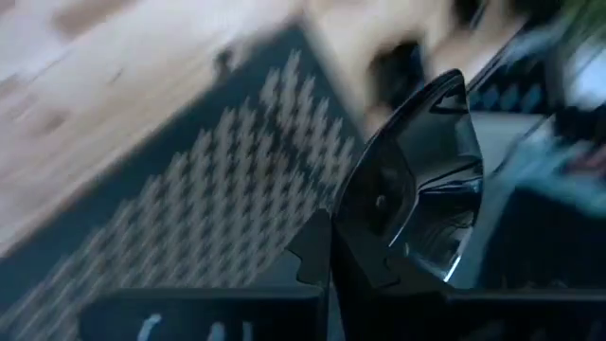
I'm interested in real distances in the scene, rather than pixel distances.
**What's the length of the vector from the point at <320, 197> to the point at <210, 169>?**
0.073 metres.

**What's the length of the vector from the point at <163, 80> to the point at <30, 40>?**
0.091 metres.

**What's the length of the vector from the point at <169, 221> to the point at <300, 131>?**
0.085 metres.

